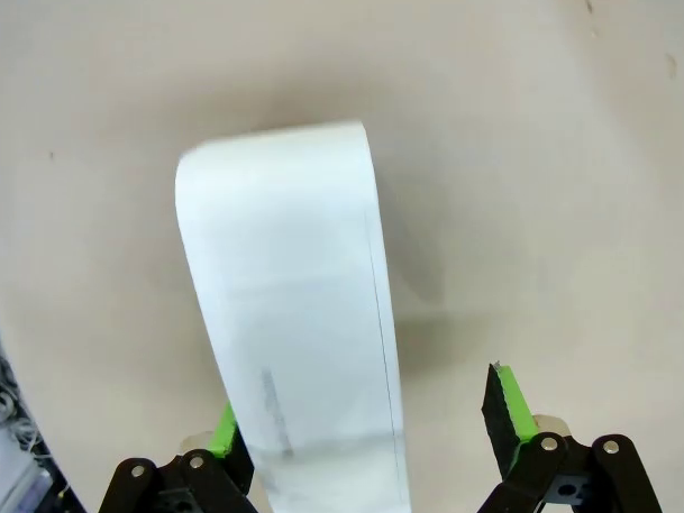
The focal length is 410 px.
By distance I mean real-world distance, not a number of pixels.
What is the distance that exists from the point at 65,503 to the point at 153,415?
202.1 centimetres

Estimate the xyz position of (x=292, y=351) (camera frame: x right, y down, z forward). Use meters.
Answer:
(-0.013, 0.024, 0.102)

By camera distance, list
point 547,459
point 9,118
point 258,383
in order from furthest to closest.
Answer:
point 9,118
point 258,383
point 547,459

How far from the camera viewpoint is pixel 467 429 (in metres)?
0.20

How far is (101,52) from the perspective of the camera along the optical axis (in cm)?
14.2

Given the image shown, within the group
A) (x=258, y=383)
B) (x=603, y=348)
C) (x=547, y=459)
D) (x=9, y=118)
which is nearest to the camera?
(x=547, y=459)

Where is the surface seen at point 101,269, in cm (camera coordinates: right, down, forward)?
(-11.3, 0.6, 17.0)

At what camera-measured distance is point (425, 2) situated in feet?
0.46

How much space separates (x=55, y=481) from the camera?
1381 millimetres

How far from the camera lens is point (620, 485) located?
0.07 meters

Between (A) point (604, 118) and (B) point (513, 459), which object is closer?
(B) point (513, 459)

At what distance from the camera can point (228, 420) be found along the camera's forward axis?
11.7 cm

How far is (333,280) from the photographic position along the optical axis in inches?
3.83

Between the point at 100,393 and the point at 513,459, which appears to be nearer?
the point at 513,459

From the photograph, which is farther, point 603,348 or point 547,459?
point 603,348

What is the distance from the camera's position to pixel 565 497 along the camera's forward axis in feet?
0.28

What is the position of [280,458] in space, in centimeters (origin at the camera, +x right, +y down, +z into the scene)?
(-1.9, 6.1, 11.2)

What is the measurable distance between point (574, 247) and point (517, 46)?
94mm

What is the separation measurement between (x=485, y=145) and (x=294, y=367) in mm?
116

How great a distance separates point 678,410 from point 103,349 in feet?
1.21

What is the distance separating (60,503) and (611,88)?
2269 mm

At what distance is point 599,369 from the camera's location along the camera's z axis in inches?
7.43

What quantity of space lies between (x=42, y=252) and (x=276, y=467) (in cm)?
15.7
